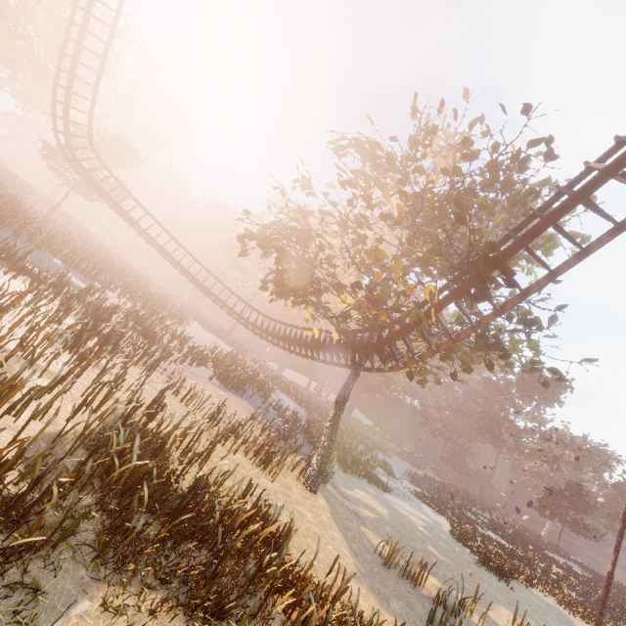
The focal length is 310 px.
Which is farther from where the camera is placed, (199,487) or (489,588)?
(489,588)

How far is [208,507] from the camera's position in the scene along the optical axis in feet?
26.0

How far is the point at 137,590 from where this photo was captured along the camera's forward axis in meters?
5.11

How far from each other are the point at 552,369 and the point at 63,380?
66.0 ft

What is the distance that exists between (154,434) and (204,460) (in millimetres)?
1986

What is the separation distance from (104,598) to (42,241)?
22077 mm

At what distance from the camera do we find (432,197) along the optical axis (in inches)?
492

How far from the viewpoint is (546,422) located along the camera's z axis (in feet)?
197

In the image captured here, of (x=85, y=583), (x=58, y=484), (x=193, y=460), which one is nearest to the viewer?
(x=85, y=583)

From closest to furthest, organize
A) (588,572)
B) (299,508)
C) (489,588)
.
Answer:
1. (299,508)
2. (489,588)
3. (588,572)

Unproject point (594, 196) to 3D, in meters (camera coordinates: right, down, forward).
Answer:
(11.07, -4.60, 12.32)

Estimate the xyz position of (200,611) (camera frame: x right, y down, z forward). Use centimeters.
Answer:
(-197, 521, 545)

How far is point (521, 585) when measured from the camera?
1898 cm

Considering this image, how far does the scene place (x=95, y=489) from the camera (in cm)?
564

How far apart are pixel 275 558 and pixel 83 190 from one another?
137 feet

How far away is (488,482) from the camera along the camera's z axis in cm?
5678

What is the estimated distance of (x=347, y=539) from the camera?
41.1 ft

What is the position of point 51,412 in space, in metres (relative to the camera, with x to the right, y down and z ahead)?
(-6.07, 2.30, 7.26)

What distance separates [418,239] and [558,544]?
5001cm

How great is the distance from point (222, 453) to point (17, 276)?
34.3 feet

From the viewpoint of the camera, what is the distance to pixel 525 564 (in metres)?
24.0

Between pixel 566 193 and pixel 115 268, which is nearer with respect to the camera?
pixel 566 193

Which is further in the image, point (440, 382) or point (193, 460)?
point (440, 382)
